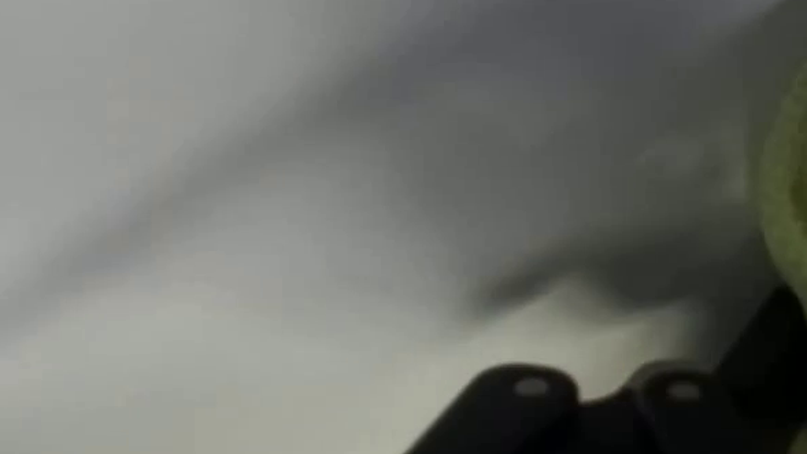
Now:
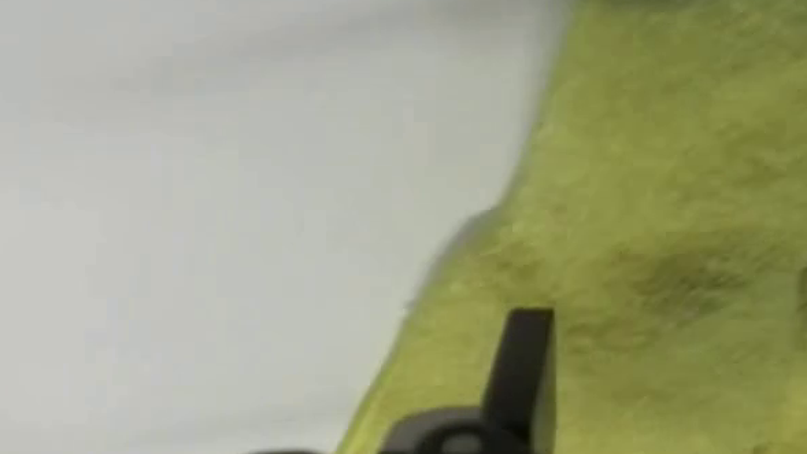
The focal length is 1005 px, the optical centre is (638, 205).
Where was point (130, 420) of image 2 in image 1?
out of view
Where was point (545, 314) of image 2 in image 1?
on the gripper
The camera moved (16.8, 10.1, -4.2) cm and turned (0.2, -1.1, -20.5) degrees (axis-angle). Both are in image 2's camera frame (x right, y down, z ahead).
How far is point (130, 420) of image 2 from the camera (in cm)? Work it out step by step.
Match in image 1: out of view, so can't triangulate
Estimated depth ≈ 26.1 cm
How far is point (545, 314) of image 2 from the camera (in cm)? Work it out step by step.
Match in image 1: it moves with the camera, so can't triangulate
Estimated depth ≈ 15.1 cm
